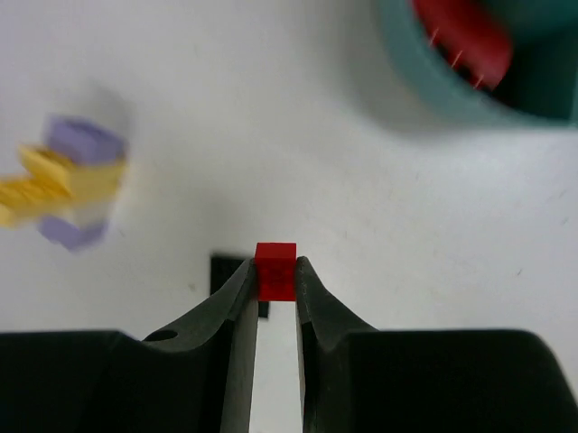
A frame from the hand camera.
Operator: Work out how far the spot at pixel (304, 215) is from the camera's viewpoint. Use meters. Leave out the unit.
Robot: 0.265
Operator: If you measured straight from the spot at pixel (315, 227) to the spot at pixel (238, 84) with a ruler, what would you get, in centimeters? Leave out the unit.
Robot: 11.6
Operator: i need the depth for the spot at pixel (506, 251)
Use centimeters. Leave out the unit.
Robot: 25.2
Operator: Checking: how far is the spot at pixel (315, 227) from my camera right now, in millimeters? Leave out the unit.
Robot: 266
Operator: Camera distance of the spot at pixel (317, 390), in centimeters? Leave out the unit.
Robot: 3.1
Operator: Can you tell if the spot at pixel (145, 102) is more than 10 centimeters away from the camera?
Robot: Yep.
